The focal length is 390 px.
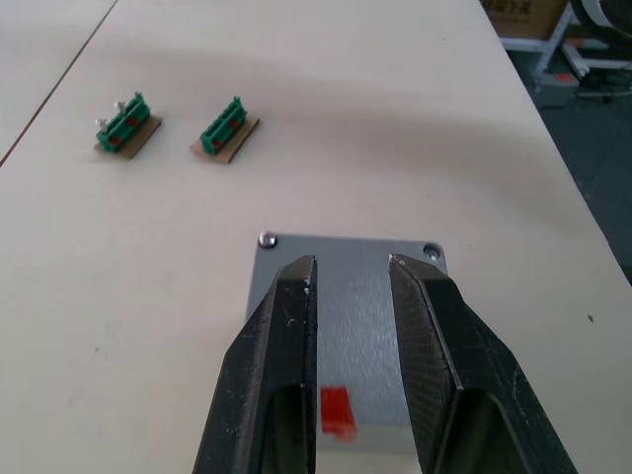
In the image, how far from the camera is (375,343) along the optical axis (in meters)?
0.137

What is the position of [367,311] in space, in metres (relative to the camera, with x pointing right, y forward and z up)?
(0.018, 0.144, -0.028)

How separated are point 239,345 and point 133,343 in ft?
0.497

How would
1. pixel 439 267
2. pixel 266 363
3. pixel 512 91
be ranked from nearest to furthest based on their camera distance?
pixel 266 363, pixel 439 267, pixel 512 91

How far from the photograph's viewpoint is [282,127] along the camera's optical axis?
298mm

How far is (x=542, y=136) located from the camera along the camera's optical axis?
1.008ft

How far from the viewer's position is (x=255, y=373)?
0.203 feet

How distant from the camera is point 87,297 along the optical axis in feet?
0.679

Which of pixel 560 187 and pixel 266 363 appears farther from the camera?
pixel 560 187

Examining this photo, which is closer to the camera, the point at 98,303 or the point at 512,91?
the point at 98,303

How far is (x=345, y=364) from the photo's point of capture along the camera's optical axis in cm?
13.2

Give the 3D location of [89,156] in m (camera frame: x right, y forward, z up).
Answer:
(-0.161, 0.271, 0.055)

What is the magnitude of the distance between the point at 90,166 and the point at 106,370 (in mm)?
149

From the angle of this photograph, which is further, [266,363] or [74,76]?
[74,76]

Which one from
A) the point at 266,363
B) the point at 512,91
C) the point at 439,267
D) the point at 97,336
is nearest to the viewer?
the point at 266,363

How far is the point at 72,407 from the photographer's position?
6.89 inches

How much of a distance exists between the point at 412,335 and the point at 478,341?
15 millimetres

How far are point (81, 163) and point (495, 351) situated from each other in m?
0.288

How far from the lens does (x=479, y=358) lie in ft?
0.201

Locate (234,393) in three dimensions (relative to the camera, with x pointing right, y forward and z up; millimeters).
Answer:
(-13, 61, -25)

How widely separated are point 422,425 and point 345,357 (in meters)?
0.064

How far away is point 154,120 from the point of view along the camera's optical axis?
0.928ft

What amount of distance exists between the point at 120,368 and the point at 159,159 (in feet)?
0.483
